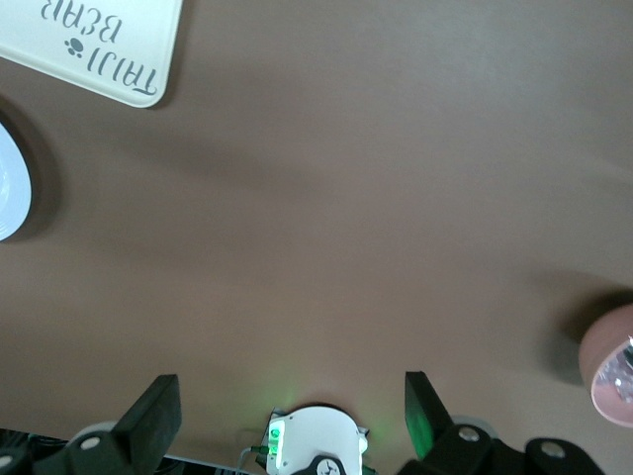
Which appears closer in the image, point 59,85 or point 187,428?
point 59,85

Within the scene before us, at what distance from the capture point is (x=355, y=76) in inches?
17.33

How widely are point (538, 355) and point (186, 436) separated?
652 millimetres

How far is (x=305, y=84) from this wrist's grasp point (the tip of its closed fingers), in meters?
0.370

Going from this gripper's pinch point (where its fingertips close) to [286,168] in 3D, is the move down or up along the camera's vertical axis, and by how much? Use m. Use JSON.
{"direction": "up", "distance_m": 0.150}

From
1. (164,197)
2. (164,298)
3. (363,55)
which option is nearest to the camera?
(363,55)

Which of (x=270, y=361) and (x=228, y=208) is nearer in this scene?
(x=228, y=208)

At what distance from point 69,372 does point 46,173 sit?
367 millimetres

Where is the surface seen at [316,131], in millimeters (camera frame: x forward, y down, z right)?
(469, -132, -2)

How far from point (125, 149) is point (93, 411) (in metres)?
0.518

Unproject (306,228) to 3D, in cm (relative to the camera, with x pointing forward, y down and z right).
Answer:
(52.7, -1.5, -1.8)

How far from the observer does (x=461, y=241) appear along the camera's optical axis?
0.531 metres

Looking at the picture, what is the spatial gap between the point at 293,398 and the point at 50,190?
49.8 cm

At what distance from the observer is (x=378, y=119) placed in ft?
1.511

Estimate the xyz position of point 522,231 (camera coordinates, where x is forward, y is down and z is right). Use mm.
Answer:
(522, -11, 279)

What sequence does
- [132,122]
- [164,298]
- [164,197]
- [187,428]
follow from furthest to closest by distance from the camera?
[187,428]
[164,298]
[164,197]
[132,122]

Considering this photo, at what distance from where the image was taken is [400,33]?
1.375 feet

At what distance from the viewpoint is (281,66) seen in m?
0.437

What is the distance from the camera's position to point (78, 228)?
1.756 feet

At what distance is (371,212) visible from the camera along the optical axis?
0.515 m

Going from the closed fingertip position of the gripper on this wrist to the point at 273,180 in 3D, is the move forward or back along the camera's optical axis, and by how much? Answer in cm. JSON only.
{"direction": "forward", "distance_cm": 33.5}

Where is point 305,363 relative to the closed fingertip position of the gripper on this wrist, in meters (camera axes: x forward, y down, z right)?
(0.475, 0.148, -0.012)

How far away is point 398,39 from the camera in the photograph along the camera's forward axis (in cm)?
42.2

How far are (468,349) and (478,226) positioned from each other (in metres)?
0.221

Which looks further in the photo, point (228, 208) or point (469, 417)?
point (469, 417)

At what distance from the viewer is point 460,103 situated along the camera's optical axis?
1.477 feet

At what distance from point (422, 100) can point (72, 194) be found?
471 mm
